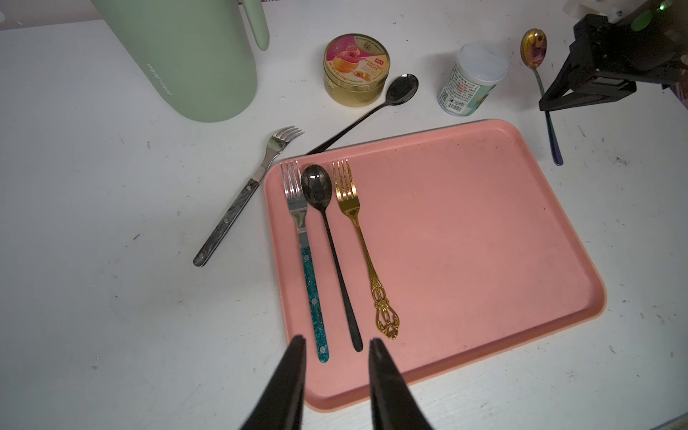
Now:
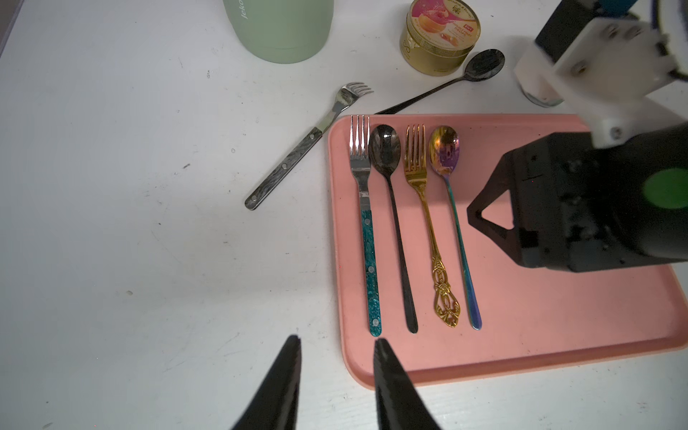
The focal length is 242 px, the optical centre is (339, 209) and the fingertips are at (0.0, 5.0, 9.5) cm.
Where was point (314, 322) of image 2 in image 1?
[269, 360]
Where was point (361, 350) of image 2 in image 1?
[313, 378]
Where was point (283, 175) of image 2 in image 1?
[226, 229]
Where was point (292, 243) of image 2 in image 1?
[242, 290]
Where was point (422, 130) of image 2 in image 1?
[347, 164]
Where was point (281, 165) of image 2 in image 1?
[223, 219]
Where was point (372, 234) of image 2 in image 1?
[313, 268]
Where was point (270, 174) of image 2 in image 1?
[214, 231]
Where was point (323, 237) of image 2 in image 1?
[269, 279]
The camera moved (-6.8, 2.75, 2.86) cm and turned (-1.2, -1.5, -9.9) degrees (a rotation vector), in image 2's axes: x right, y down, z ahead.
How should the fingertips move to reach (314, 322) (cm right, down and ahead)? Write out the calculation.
In image 1: (269, 360)
Lens distortion: small
With the camera's turn undone = (269, 360) rotated by (1.2, 1.5, 9.9) degrees = (253, 338)
Disparity in x = 253 − 314 = -61 px
Pixels from centre = 253 − 339 = -86 px
Depth = (focal length × move right − pixels from centre × move ahead) ÷ disparity = (242 × (-6.8) − (-86) × 2.86) ÷ (-61) = (-1645.6 − (-245.96)) ÷ (-61) = -1399.64 ÷ (-61) = 22.9 cm
Right of the camera ≈ -2.4 cm
Down from the camera ≈ 10.1 cm
Offset = (right, down, depth) − fingertips = (-2.4, 10.1, 22.9) − (0.0, 5.0, 9.5) = (-2.4, 5.1, 13.4) cm
If I closed now, would that point be between the fingertips? no
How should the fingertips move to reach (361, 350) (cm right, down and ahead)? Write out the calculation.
In image 1: (313, 378)
Lens distortion: small
With the camera's turn undone = (313, 378) rotated by (1.2, 1.5, 9.9) degrees = (292, 364)
Disparity in x = 292 − 361 = -69 px
Pixels from centre = 292 − 339 = -47 px
Depth = (focal length × move right − pixels from centre × move ahead) ÷ disparity = (242 × (-6.8) − (-47) × 2.86) ÷ (-69) = (-1645.6 − (-134.42)) ÷ (-69) = -1511.18 ÷ (-69) = 21.9 cm
Right of the camera ≈ 2.0 cm
Down from the camera ≈ 11.9 cm
Offset = (right, down, depth) − fingertips = (2.0, 11.9, 21.9) − (0.0, 5.0, 9.5) = (2.0, 6.9, 12.4) cm
If I closed now, would that point be between the fingertips? no
